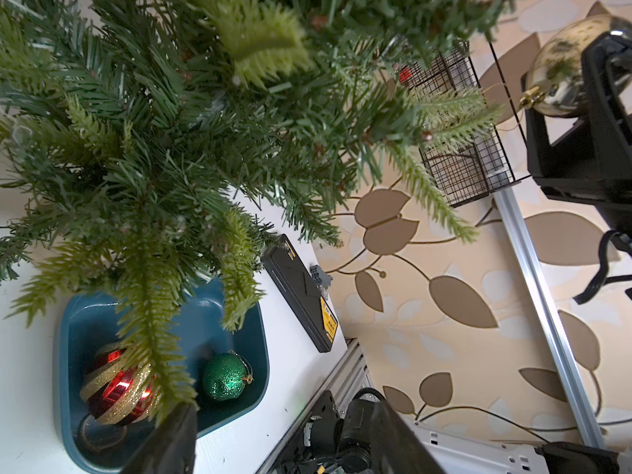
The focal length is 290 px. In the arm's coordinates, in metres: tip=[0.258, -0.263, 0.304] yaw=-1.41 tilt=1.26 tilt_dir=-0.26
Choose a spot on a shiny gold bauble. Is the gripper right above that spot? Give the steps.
Shiny gold bauble: at (553, 94)
Going straight down, the gripper lands at: (17, 440)
Gap right in the picture ≈ 0.131 m
Gap up in the picture ≈ 0.197 m
Picture right, in the arm's axes = (cos(yaw), sin(yaw)) = (cos(-1.41), sin(-1.41)) = (0.160, -0.987)
Picture up, in the arm's axes = (-sin(yaw), cos(yaw)) = (0.987, 0.160)
Move = gap right · picture right + gap up · picture up = 0.131 · (0.160, -0.987) + 0.197 · (0.987, 0.160) = (0.215, -0.098) m
New position = tip + move = (0.258, -0.263) + (0.215, -0.098) = (0.473, -0.361) m
Distance to move = √(0.215² + (-0.098)²) = 0.236 m
Lined up (within 0.02 m)? 0.236 ≥ 0.02, so no
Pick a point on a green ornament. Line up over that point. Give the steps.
Green ornament: at (226, 377)
Going straight down, the gripper lands at: (17, 440)
Gap right in the picture ≈ 0.173 m
Gap up in the picture ≈ 0.067 m
Picture right, in the arm's axes = (cos(yaw), sin(yaw)) = (cos(-1.41), sin(-1.41)) = (0.160, -0.987)
Picture up, in the arm's axes = (-sin(yaw), cos(yaw)) = (0.987, 0.160)
Move = gap right · picture right + gap up · picture up = 0.173 · (0.160, -0.987) + 0.067 · (0.987, 0.160) = (0.094, -0.160) m
New position = tip + move = (0.258, -0.263) + (0.094, -0.160) = (0.352, -0.423) m
Distance to move = √(0.094² + (-0.160)²) = 0.186 m
Lined up to begin with (within 0.02 m)? 0.186 ≥ 0.02, so no
